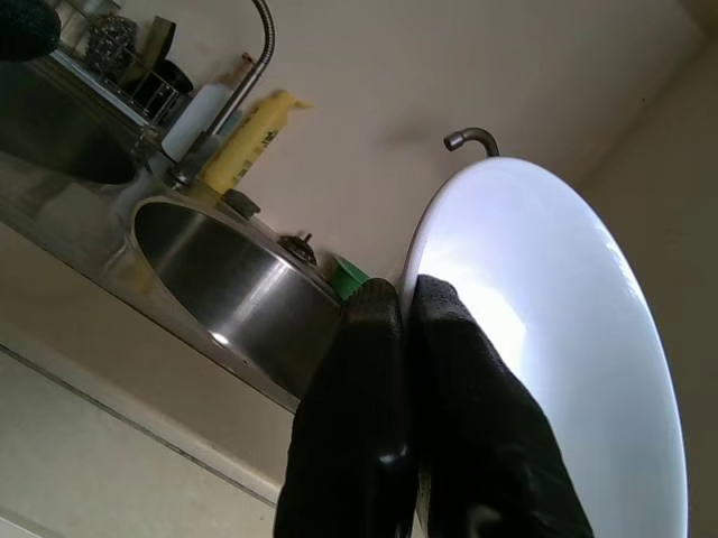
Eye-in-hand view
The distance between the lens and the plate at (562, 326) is 178 mm.
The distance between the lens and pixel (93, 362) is 201 mm.
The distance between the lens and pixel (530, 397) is 64 mm.
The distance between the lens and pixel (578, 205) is 167 mm.
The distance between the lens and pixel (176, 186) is 596 mm.
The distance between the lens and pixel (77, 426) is 195 mm.
